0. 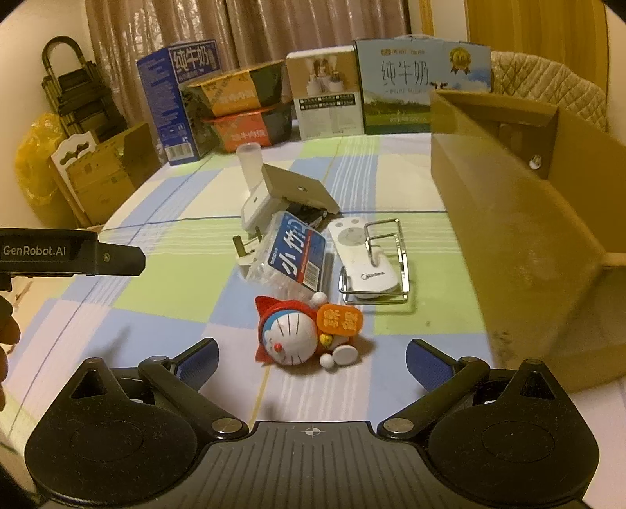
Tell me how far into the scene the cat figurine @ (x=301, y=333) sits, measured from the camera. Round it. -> Around 7 inches
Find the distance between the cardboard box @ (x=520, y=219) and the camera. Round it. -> Around 5 inches
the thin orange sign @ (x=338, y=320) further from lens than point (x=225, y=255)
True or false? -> False
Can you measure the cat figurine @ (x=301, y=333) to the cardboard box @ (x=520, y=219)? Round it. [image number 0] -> Around 6 inches
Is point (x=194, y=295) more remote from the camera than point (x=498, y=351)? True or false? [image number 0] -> True
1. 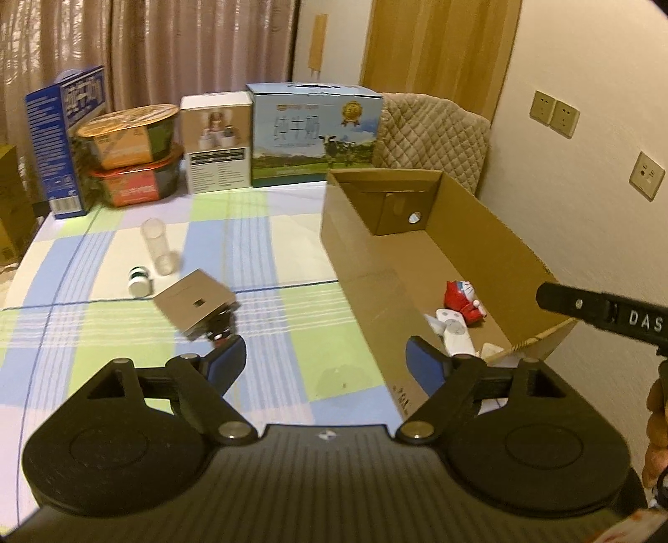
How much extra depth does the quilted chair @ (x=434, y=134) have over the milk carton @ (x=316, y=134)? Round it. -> Around 8 inches
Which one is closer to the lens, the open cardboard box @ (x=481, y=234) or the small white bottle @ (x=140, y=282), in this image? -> The small white bottle
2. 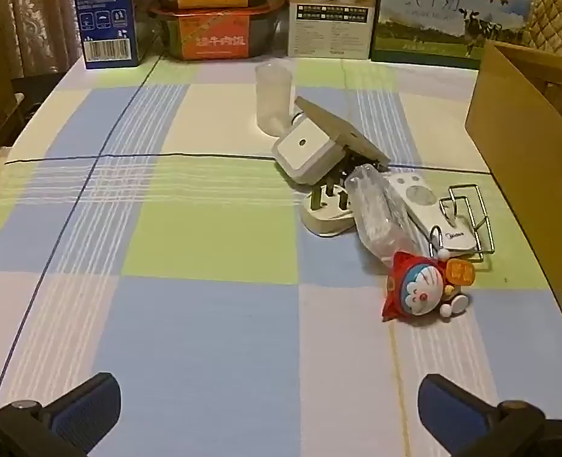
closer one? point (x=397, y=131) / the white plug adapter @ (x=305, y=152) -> The white plug adapter @ (x=305, y=152)
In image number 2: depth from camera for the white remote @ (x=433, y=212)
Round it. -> Around 16 inches
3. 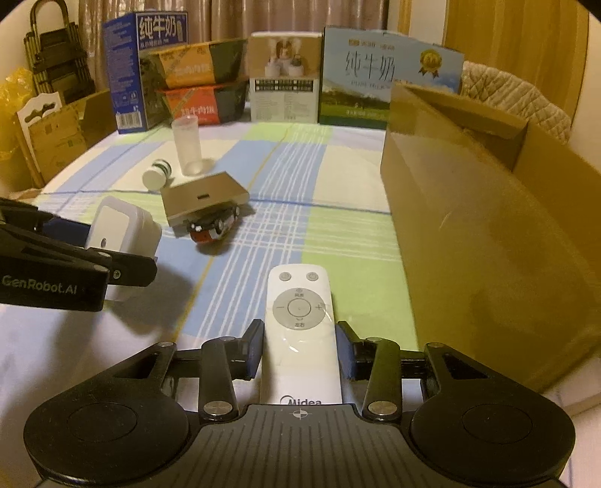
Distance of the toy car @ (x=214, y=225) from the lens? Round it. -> Around 9 inches
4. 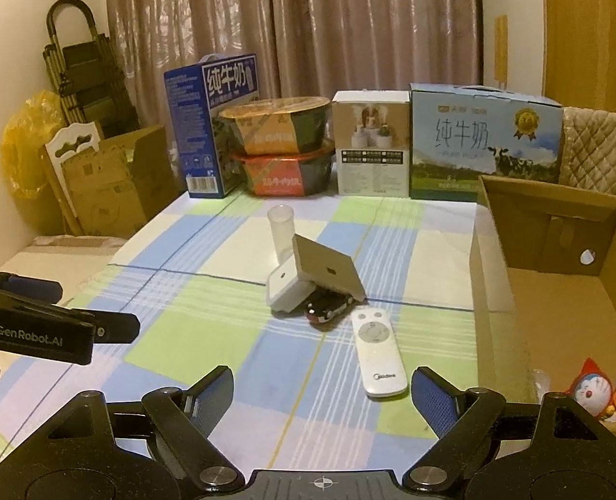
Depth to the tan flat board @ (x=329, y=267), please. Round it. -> Around 17 inches
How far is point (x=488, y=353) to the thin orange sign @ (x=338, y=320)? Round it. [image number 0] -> Around 5 inches
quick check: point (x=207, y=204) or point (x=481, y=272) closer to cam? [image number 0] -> Point (x=481, y=272)
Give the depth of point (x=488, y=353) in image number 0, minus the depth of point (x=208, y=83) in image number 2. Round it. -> -17 inches
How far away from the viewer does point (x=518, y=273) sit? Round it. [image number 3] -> Around 3 inches
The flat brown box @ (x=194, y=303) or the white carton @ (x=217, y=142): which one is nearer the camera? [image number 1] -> The flat brown box
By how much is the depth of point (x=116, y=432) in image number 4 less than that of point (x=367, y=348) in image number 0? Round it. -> 5 inches
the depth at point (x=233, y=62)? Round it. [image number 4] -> Around 26 inches
